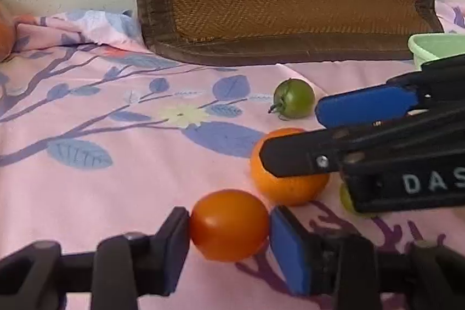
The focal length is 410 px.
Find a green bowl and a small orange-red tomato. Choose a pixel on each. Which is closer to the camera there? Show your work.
Green bowl: at (449, 45), depth ≈ 34.0 cm
Small orange-red tomato: at (230, 220), depth ≈ 14.5 cm
Comparison: 14.5 < 34.0
Closer: small orange-red tomato
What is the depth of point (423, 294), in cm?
7.5
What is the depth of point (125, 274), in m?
0.083
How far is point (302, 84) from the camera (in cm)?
27.8
